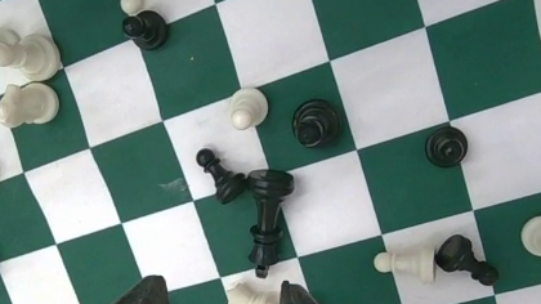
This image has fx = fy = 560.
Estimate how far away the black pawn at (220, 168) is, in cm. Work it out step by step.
Actual span ~ 2.3 cm
Opposite edges: (210, 149), (235, 196)
Span in the image = sqrt((235 - 210)**2 + (196 - 149)**2) = 53 px
Distance from the camera = focal length * actual span / span in the image = 560 * 2.3 / 53 = 24.3 cm
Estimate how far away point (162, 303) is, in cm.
14.1
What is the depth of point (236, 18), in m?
0.222
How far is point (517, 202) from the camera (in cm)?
21.6
